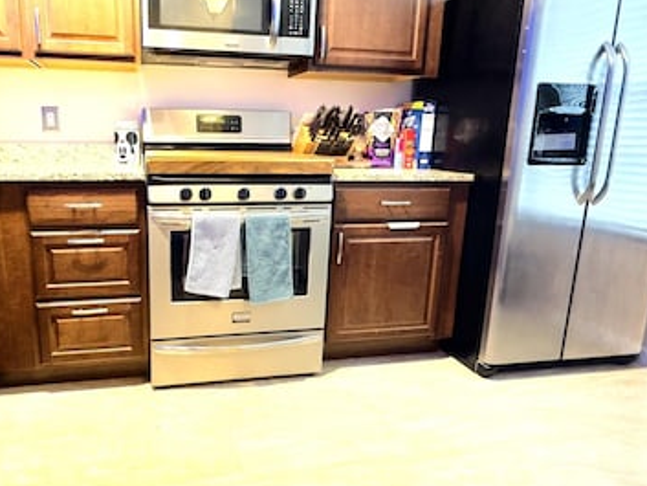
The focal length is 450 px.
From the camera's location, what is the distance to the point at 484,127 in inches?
87.9

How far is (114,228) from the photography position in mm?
1739

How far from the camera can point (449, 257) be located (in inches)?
94.4

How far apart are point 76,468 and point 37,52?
1655mm

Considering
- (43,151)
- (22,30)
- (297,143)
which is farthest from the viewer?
(297,143)

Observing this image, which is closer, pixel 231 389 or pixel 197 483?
pixel 197 483

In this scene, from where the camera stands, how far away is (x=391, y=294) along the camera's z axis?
7.56 feet

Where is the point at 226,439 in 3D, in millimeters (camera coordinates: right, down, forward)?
(-372, 716, 1644)

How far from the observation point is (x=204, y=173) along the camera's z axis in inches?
69.7

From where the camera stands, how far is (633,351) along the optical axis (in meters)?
2.58

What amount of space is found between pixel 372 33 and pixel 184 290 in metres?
1.53

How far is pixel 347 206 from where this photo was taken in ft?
6.90

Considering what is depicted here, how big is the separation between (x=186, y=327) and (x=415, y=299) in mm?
1131

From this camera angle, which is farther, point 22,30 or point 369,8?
point 369,8

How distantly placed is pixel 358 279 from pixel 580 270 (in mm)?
1013

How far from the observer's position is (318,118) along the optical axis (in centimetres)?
238

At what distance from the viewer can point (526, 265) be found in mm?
2249

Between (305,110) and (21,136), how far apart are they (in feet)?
4.91

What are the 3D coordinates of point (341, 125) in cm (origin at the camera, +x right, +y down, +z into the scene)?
(7, -60, 236)

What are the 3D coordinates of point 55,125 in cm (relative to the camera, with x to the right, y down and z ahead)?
(-136, -59, 207)

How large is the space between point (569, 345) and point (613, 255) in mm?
467

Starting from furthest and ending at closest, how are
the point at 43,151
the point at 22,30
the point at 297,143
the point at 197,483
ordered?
the point at 297,143
the point at 43,151
the point at 22,30
the point at 197,483

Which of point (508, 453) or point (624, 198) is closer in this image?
point (508, 453)
